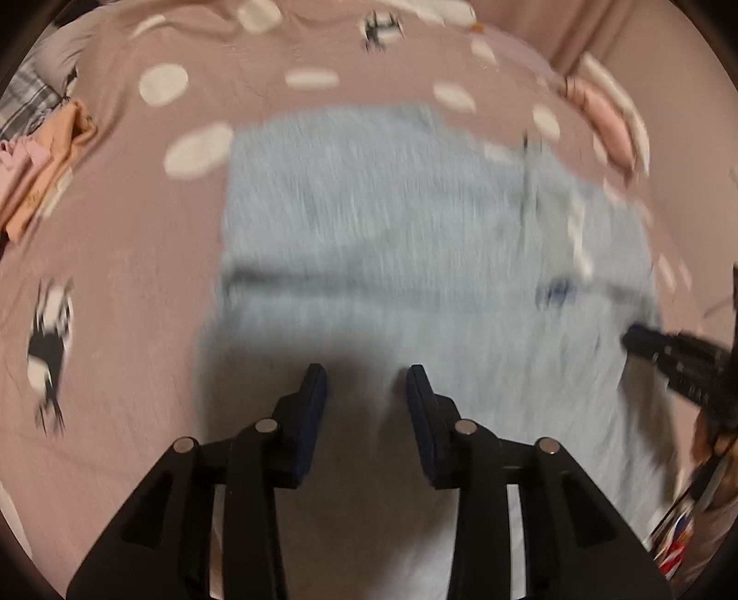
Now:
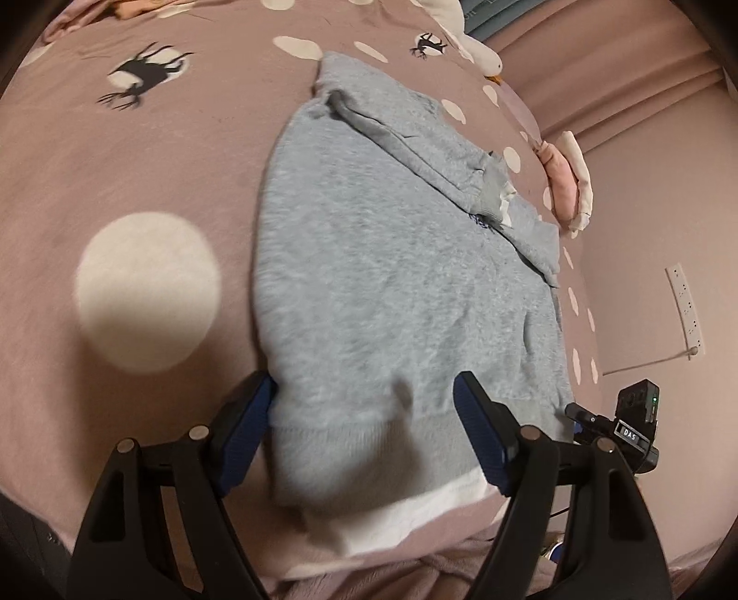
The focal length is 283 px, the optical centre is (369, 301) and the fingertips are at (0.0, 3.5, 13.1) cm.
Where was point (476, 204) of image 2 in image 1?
[542, 278]
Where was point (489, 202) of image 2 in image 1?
[559, 262]
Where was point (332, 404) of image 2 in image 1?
out of view
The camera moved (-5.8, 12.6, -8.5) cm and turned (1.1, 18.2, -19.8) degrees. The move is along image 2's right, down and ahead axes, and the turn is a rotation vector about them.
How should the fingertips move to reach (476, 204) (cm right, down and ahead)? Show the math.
In image 1: (542, 278)
Lens distortion: too large to triangulate
Depth ≈ 27.9 cm
Right of the camera ≈ 11.6 cm
Down from the camera ≈ -10.6 cm
From the fingertips = (right, down, depth) − fingertips = (11.6, -10.6, 27.9) − (0.0, 3.5, 13.1) = (11.6, -14.1, 14.8) cm
Is that point where the fingertips would close? no
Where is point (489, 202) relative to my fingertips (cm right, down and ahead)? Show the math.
In image 1: (559, 262)
Lens distortion: too large to triangulate
Depth ≈ 28.9 cm
Right of the camera ≈ 13.7 cm
Down from the camera ≈ -11.3 cm
From the fingertips = (right, down, depth) − fingertips = (13.7, -11.3, 28.9) − (0.0, 3.5, 13.1) = (13.7, -14.8, 15.8) cm
Is that point where the fingertips would close? no
